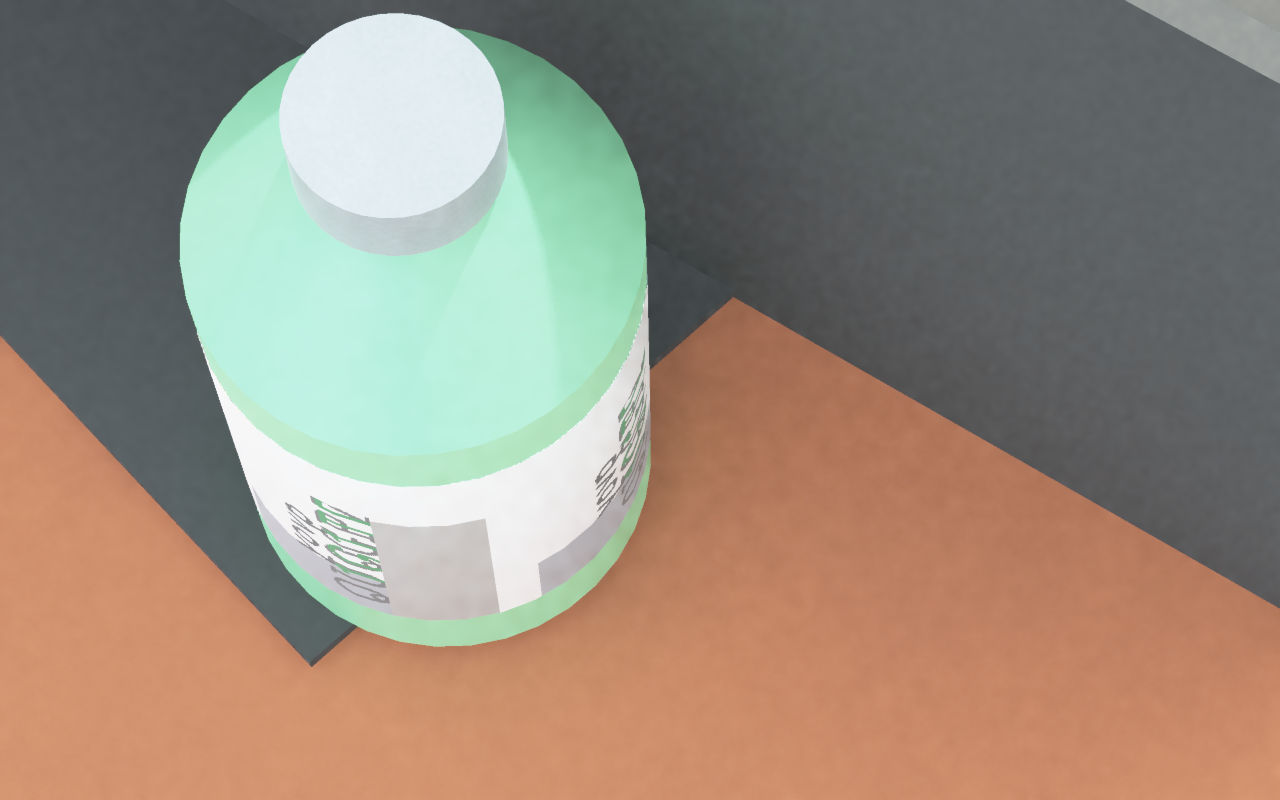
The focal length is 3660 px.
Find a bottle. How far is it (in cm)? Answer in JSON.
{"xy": [427, 326], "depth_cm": 50.4}
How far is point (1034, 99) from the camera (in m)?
0.496
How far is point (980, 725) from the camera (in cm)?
60.1
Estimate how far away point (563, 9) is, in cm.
56.2
